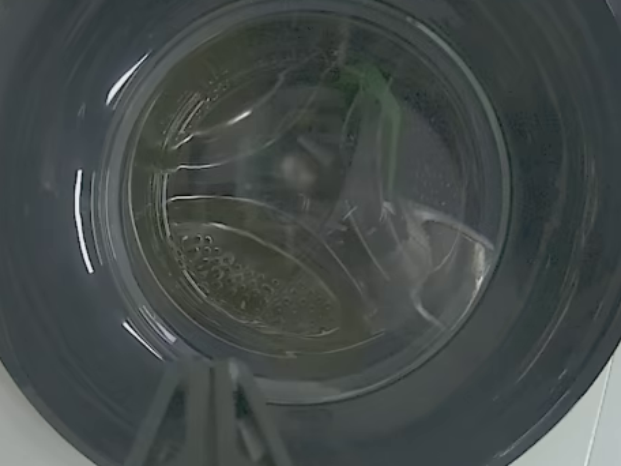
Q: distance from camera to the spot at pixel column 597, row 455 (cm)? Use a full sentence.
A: The estimated depth of the spot at pixel column 597, row 455 from the camera is 56.3 centimetres.
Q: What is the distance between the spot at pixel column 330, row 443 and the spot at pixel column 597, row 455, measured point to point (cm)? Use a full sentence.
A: The real-world distance between the spot at pixel column 330, row 443 and the spot at pixel column 597, row 455 is approximately 22.4 centimetres.
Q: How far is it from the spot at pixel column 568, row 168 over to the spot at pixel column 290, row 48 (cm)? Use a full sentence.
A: From the spot at pixel column 568, row 168 to the spot at pixel column 290, row 48 it is 21.2 centimetres.
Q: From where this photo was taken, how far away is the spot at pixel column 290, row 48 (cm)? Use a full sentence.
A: Relative to the camera, the spot at pixel column 290, row 48 sits at a depth of 50.8 centimetres.
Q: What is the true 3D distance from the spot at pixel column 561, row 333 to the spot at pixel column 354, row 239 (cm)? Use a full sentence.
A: As the crow flies, the spot at pixel column 561, row 333 to the spot at pixel column 354, row 239 is 16.3 centimetres.
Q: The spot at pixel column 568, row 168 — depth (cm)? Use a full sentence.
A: The estimated depth of the spot at pixel column 568, row 168 from the camera is 48.7 centimetres.
